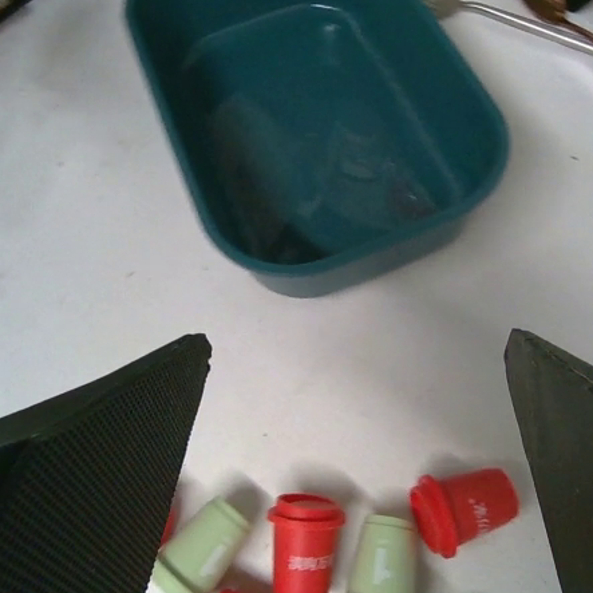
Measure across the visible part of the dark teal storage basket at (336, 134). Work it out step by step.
Physical size ≈ 16.0 cm
Edges: (175, 153), (454, 47)
Size in pixels = √((454 − 175)² + (153 − 47)²) = 298 px
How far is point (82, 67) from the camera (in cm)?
38.0
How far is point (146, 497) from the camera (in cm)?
10.9
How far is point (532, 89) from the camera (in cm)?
35.8
